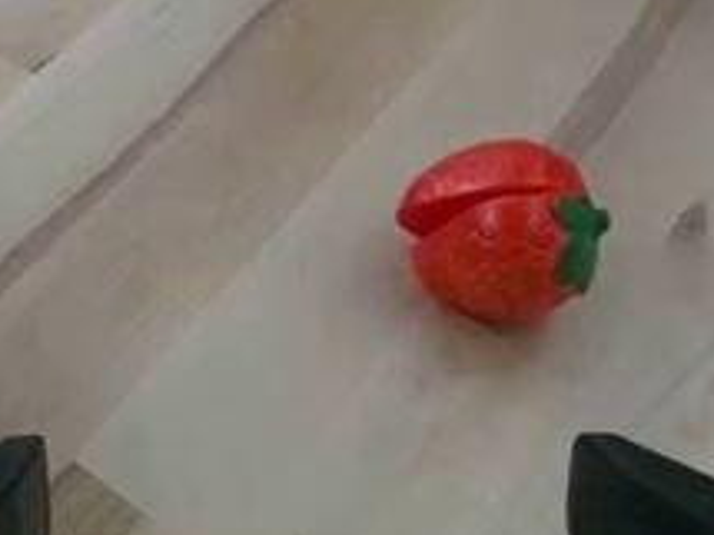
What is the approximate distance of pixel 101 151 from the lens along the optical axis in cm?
30.1

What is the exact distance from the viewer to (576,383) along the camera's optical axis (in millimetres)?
289

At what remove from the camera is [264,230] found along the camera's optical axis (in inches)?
11.69

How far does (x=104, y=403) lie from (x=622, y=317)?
141 millimetres

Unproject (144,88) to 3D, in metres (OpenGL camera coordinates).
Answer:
(-0.064, 0.053, -0.316)

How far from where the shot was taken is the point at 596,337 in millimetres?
297

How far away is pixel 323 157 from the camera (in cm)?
31.4

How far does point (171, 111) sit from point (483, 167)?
96mm

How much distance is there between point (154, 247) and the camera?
0.946 feet

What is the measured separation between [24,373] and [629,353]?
0.158m

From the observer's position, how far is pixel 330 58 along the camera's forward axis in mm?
334

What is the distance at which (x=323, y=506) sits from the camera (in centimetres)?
25.9

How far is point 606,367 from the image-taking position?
293mm

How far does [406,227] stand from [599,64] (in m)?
0.108

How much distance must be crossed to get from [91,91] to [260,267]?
77 millimetres

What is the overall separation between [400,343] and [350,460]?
3.6cm

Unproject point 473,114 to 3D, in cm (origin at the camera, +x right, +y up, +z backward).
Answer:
(3.3, 4.6, -33.1)

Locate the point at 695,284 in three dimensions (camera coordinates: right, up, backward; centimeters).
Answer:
(9.2, -0.5, -31.2)
